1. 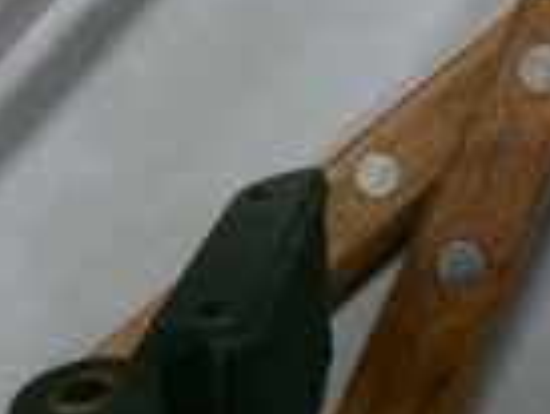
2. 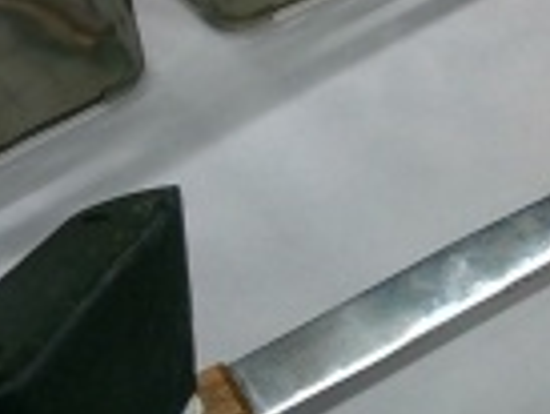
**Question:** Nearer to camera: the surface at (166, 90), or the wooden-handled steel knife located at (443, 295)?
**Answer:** the wooden-handled steel knife located at (443, 295)

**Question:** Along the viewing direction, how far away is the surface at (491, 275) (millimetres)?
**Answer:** approx. 169 mm

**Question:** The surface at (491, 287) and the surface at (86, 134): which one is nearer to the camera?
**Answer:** the surface at (491, 287)

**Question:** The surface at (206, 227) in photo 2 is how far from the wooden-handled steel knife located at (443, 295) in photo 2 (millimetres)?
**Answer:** approx. 50 mm

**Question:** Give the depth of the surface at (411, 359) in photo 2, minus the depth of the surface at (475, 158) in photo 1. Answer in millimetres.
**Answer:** 49 mm

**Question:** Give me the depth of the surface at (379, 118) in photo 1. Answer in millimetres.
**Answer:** approx. 122 mm

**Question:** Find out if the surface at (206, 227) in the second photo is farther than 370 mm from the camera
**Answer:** nope

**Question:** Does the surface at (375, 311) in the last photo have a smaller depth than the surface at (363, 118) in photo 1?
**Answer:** nope

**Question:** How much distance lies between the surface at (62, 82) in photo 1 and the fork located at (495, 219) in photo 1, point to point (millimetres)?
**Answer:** approx. 74 mm

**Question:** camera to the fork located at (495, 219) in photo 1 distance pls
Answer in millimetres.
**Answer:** approx. 110 mm

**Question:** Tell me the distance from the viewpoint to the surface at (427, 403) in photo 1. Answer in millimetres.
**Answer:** approx. 111 mm

